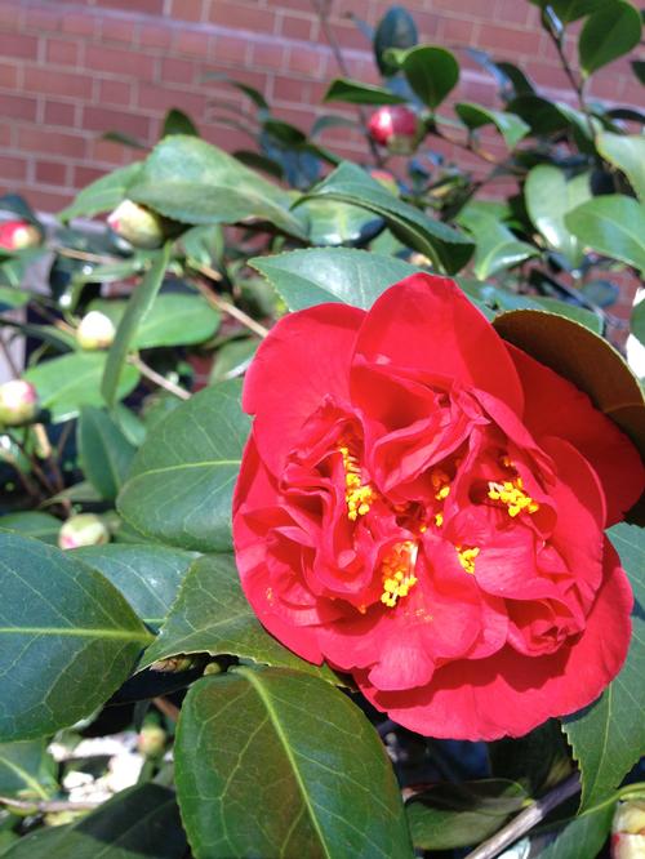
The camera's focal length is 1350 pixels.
> Tell me the distance between the unopened bud at (137, 225) and the red petal at (519, 679). Answer in centimetres. Format: JSON
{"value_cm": 23.9}
> Need depth of the unopened bud at (137, 225) from the camera. Answer in centimetres. Format: JSON
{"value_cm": 48.8}
> What's the z-distance of the red petal at (519, 679) from the camera (centimetres)? Format: JSON
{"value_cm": 32.7}
